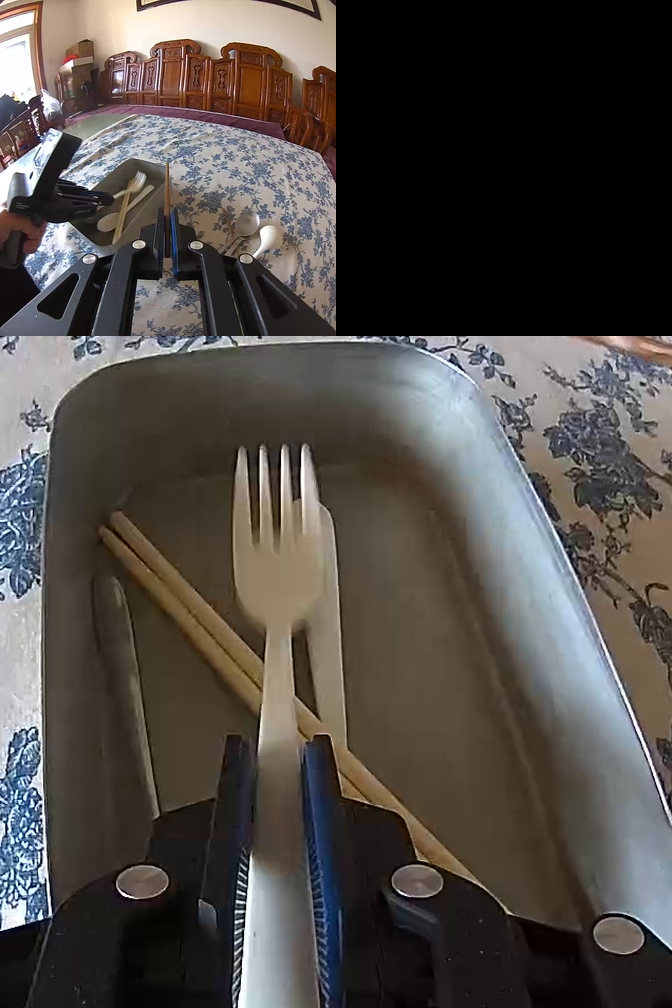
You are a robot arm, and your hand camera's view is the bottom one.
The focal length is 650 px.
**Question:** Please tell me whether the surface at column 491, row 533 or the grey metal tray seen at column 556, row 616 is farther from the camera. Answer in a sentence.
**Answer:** Between the surface at column 491, row 533 and the grey metal tray seen at column 556, row 616, the object deeper in the scene is the surface at column 491, row 533.

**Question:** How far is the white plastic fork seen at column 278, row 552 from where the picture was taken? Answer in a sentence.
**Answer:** Looking through the camera, the white plastic fork seen at column 278, row 552 is about 6.7in away.

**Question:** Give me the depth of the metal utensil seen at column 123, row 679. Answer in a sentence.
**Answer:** From the lens, the metal utensil seen at column 123, row 679 is about 7.0in away.

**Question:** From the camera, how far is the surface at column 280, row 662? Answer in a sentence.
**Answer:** The image puts the surface at column 280, row 662 at a depth of 5.9in.

